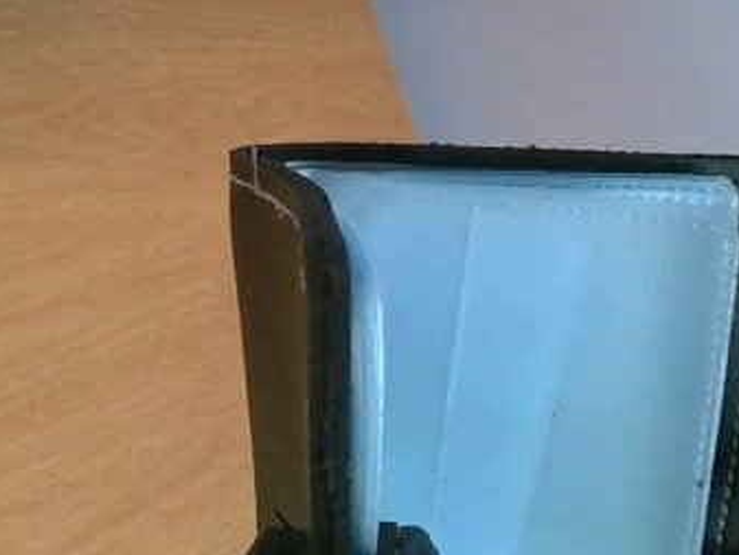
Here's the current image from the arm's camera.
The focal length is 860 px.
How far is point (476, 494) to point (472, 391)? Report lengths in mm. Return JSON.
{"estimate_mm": 14}

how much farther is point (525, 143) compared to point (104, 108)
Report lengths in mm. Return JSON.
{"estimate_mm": 246}

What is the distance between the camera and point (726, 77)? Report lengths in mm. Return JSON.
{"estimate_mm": 635}

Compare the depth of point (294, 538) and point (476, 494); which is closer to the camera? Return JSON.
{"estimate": "point (294, 538)"}

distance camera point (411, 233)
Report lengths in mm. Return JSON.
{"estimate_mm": 106}

